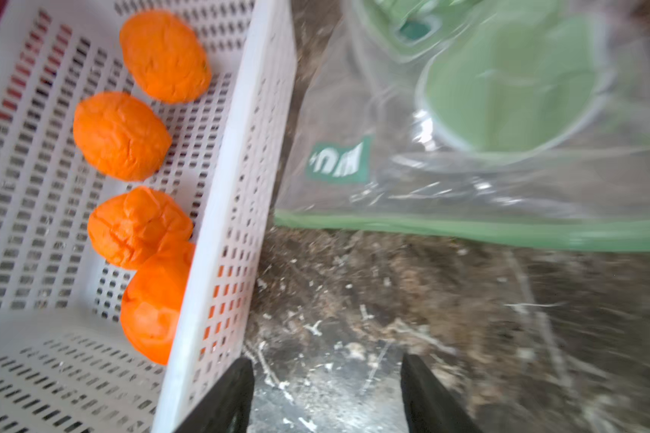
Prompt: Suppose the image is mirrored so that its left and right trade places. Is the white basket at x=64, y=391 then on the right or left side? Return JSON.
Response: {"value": "right"}

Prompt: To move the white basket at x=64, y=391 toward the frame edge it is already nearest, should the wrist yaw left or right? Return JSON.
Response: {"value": "right"}

